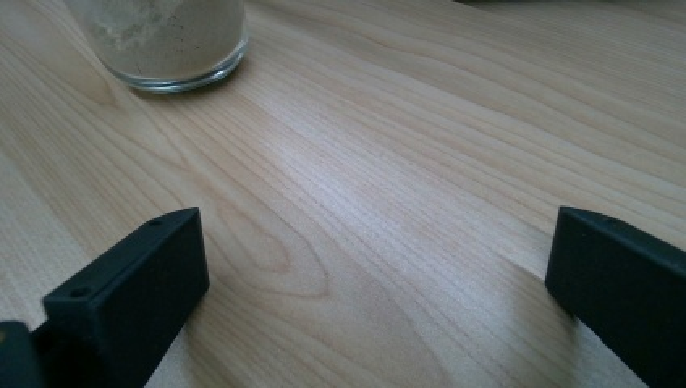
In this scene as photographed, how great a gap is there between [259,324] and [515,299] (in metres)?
0.08

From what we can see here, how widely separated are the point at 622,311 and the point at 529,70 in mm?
166

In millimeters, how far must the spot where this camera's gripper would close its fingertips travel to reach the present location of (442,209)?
38

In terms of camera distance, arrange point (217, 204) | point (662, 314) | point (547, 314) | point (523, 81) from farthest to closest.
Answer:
point (523, 81)
point (217, 204)
point (547, 314)
point (662, 314)

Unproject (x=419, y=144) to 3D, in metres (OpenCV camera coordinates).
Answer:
(0.034, -0.022, 0.157)

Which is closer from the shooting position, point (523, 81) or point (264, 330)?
point (264, 330)

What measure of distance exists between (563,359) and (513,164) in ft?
0.26

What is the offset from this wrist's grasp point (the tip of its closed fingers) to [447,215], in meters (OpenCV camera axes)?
(0.031, 0.002, 0.021)

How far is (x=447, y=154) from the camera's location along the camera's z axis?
153 mm

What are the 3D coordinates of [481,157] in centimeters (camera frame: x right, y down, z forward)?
(6.0, -1.6, 15.3)

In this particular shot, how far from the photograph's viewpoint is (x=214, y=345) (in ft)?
0.34

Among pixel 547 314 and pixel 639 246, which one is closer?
pixel 639 246

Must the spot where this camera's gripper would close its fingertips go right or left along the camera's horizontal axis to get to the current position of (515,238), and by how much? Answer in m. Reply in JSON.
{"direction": "right", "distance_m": 0.056}

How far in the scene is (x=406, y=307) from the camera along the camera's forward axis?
112mm

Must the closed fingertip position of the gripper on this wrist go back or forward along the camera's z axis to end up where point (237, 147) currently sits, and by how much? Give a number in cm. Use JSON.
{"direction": "forward", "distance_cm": 4.2}

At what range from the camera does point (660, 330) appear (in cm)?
6.3

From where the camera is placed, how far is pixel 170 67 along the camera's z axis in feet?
0.53

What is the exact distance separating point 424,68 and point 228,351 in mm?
170

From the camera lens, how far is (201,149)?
15.7 centimetres

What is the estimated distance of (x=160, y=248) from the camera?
2.69 inches

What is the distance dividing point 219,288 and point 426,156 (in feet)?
0.32

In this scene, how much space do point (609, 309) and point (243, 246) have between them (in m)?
0.10

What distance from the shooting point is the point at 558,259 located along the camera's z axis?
88mm

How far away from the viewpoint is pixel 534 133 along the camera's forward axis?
0.535 feet

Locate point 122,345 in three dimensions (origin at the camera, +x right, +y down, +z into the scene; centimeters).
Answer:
(-3.6, 2.5, 5.7)

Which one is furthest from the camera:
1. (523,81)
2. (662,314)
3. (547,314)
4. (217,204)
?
(523,81)

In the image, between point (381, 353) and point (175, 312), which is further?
point (381, 353)
